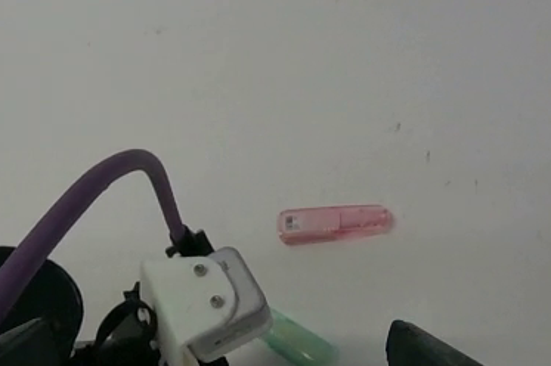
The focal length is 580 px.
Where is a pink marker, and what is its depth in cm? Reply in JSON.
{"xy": [315, 225], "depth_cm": 44.1}
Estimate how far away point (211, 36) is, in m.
0.570
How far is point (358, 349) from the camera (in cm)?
40.8
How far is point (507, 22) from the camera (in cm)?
47.7
